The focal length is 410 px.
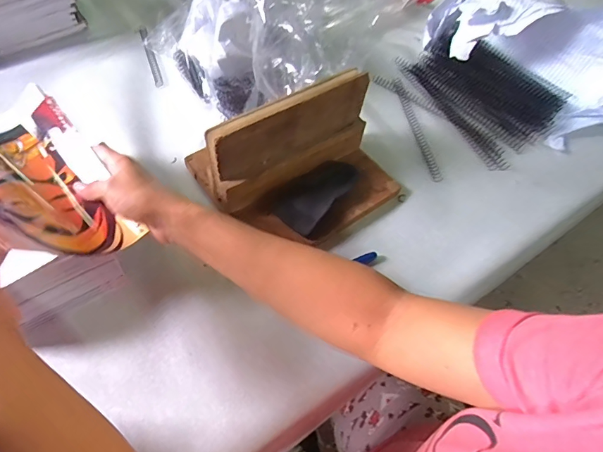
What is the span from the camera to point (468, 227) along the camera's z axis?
1.742 feet

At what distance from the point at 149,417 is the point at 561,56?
0.762m

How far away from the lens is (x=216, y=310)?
0.428 metres

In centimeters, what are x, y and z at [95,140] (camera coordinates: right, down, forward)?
(-29.3, -12.2, 55.3)

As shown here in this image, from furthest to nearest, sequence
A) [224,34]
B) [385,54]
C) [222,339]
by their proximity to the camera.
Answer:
[385,54] > [224,34] > [222,339]

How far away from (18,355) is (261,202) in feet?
0.967

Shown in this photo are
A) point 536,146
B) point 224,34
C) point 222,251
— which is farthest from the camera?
point 536,146

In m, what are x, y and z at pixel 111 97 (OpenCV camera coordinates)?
(-0.295, -0.200, 0.607)

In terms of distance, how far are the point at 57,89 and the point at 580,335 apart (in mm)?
702

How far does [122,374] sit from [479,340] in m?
0.324

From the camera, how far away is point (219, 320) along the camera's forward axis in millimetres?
424

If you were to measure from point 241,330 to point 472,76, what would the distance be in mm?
524

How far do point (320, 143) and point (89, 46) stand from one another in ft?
1.502

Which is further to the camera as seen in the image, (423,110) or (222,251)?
(423,110)

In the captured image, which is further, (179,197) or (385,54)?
(385,54)

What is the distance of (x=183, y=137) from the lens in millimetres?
560

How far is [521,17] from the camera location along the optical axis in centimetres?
60.1

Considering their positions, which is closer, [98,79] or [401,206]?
[401,206]

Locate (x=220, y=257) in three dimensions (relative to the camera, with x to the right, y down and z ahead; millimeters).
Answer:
(-72, 28, 353)

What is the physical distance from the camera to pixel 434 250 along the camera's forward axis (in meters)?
0.512

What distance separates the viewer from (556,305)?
1354mm

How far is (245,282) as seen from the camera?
0.357 metres

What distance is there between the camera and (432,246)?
0.514 meters
